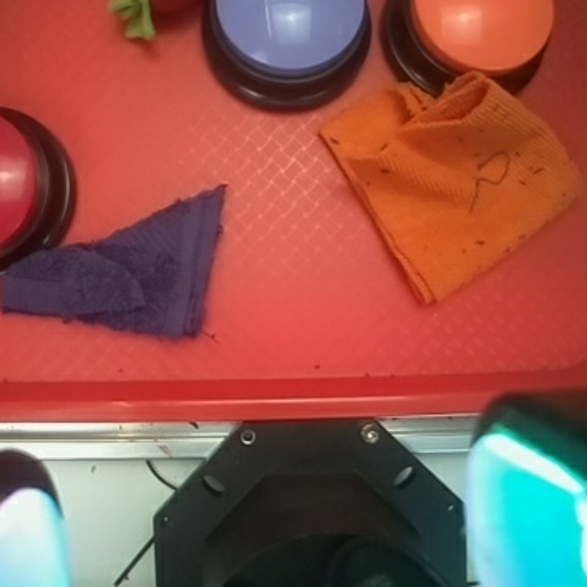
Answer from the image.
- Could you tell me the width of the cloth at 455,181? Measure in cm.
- 9.3 cm.
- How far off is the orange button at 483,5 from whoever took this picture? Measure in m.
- 0.253 m.
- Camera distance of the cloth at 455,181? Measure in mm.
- 263 mm.
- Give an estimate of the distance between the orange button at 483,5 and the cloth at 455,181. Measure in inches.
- 3.3 in.
